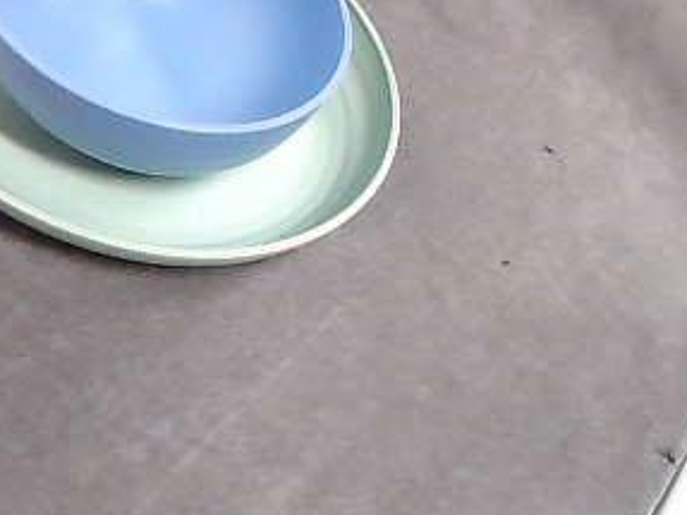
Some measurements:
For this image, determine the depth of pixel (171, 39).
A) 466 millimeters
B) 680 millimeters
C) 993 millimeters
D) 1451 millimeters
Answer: A
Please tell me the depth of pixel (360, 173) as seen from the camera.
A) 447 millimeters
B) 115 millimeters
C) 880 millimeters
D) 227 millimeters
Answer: A
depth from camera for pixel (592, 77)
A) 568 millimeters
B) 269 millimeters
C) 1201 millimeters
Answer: A
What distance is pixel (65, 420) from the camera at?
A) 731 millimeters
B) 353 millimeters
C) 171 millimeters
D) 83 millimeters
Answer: B
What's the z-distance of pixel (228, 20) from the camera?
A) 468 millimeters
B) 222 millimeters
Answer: A
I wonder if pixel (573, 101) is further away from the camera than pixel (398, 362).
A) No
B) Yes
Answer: B
